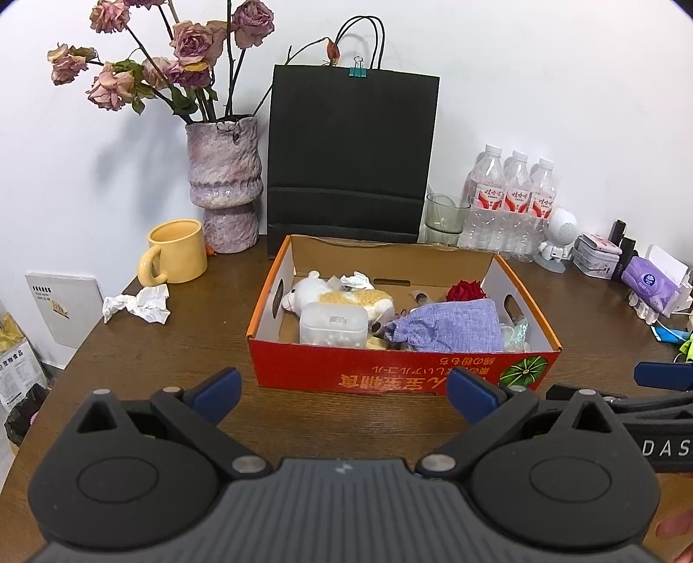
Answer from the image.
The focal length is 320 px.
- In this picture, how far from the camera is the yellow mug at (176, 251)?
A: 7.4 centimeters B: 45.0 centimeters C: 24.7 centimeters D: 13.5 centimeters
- B: 45.0 centimeters
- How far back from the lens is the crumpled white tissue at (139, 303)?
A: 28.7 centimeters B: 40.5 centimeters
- B: 40.5 centimeters
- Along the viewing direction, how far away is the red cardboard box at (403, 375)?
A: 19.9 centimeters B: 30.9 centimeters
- B: 30.9 centimeters
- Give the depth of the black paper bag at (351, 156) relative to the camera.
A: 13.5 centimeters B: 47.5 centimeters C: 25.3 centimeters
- B: 47.5 centimeters
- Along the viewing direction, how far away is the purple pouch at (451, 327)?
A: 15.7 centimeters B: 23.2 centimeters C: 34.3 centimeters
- C: 34.3 centimeters
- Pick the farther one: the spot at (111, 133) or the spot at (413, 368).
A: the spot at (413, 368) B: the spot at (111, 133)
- B: the spot at (111, 133)
